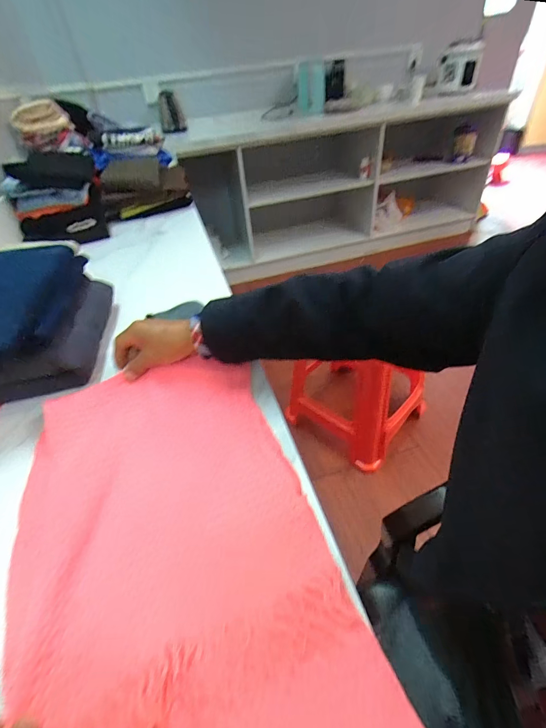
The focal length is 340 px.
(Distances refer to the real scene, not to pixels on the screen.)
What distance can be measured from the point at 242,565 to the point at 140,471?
0.159 meters

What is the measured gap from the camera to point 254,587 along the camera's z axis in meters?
0.290

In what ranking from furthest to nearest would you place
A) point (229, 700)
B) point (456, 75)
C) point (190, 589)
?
point (456, 75) → point (190, 589) → point (229, 700)

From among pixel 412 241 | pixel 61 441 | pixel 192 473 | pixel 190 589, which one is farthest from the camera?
pixel 412 241

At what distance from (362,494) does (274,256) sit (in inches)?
56.66

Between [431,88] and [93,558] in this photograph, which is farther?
[431,88]

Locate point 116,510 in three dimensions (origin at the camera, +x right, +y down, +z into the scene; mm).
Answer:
(-162, 151, 348)

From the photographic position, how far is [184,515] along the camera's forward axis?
0.342m

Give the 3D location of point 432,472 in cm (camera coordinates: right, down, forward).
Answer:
(50.6, 34.2, 106.5)

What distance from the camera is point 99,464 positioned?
0.393 metres

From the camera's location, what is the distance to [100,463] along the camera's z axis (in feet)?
1.293

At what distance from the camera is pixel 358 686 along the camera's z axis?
0.793 feet

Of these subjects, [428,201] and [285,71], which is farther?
[428,201]

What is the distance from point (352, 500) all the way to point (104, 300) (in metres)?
0.942

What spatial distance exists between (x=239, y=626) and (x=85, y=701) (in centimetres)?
11.6

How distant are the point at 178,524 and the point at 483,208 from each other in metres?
2.073

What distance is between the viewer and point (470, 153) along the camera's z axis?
139.1 centimetres

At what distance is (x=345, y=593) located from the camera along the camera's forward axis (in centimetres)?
27.7

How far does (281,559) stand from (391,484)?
905 mm

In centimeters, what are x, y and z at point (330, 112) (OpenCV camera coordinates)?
(21.3, -92.6, 123.6)

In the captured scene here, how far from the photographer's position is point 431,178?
153.2 cm

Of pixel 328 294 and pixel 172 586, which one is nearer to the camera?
pixel 172 586

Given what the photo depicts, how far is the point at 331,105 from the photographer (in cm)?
122.4
